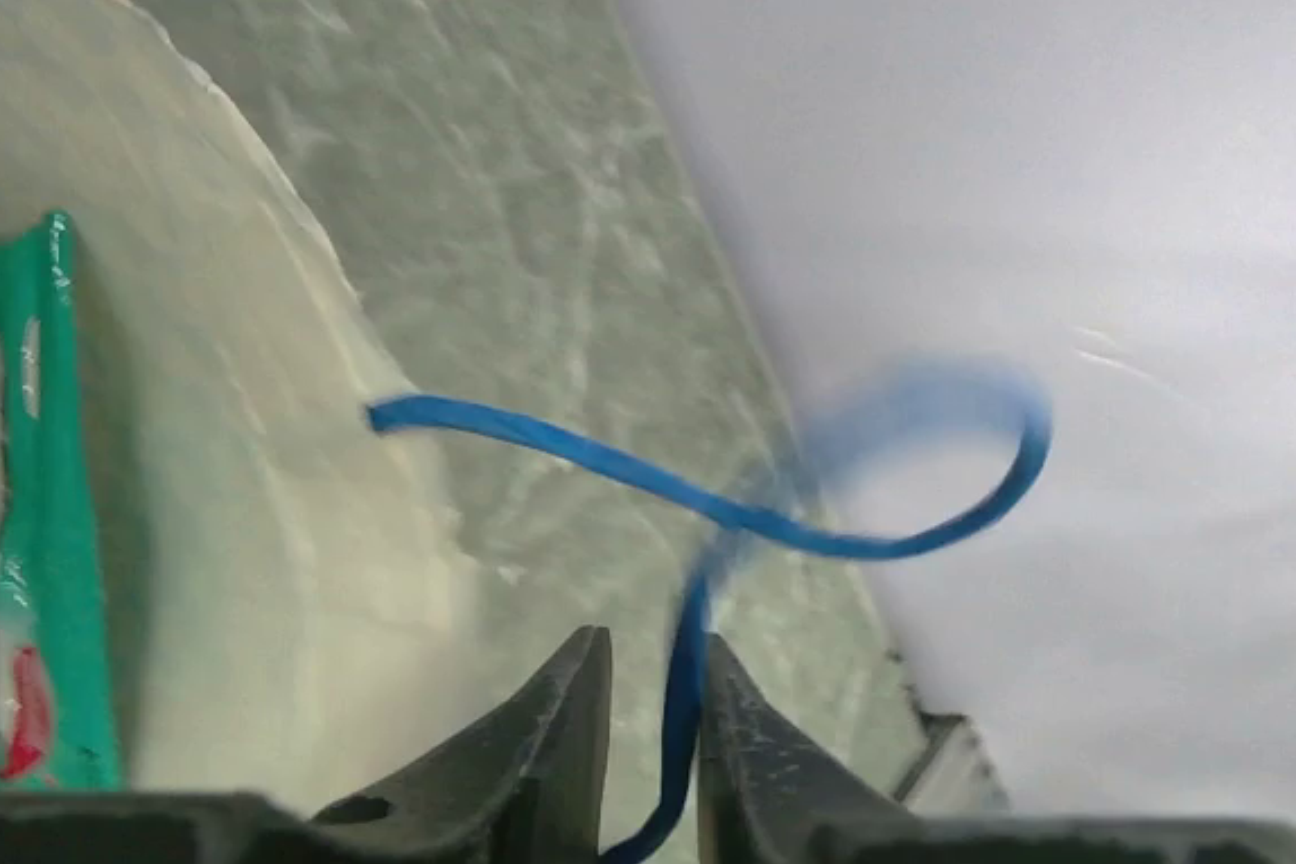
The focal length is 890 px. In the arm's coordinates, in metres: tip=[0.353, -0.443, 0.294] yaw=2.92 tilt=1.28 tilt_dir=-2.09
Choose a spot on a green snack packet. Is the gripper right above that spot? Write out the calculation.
Green snack packet: at (41, 718)
Spot straight below the gripper: (208, 738)
Error right in the image ≈ -0.071 m
Error up in the image ≈ -0.006 m, ignoring height (the point only appears above the landing spot because of the viewpoint)
Image right, in the arm's axes = (cos(yaw), sin(yaw)) = (cos(2.92), sin(2.92)) = (-0.976, 0.220)
Image up, in the arm's axes = (-sin(yaw), cos(yaw)) = (-0.220, -0.976)
Move = error right × image right + error up × image up = -0.071 × (-0.976, 0.220) + (-0.006) × (-0.220, -0.976) = (0.071, -0.010) m
Target = tip + move = (0.353, -0.443) + (0.071, -0.010) = (0.424, -0.453) m
Length of the move = √(0.071² + (-0.010)²) = 0.072 m
Lined up (within 0.02 m)? 0.072 ≥ 0.02, so no
